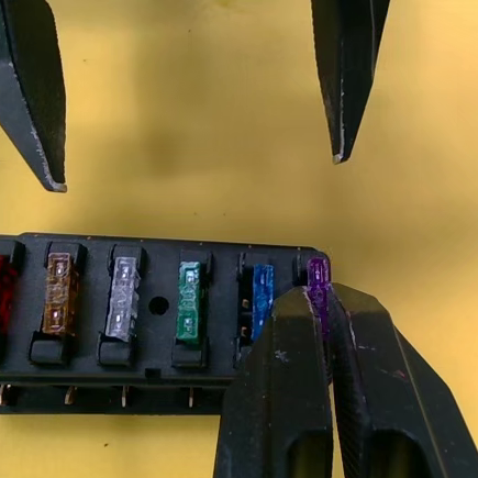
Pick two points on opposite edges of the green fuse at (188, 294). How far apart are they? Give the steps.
Actual size ≈ 2.0 cm
Edges: (187, 343), (189, 262)
Size in pixels = √((189 - 187)² + (343 - 262)²) = 81 px
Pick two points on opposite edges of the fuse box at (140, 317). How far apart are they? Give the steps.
Actual size ≈ 4.5 cm
Edges: (136, 413), (145, 238)
Size in pixels = √((145 - 136)² + (413 - 238)²) = 175 px
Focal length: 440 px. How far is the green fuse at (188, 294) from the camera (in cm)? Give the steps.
Distance from the camera = focal length · actual size / size in pixels = 440 · 2.0 / 81 = 10.9 cm
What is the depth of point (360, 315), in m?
0.079
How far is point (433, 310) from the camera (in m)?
0.142
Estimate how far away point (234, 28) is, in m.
0.166
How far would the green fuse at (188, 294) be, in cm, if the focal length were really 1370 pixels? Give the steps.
Distance from the camera = focal length · actual size / size in pixels = 1370 · 2.0 / 81 = 33.8 cm
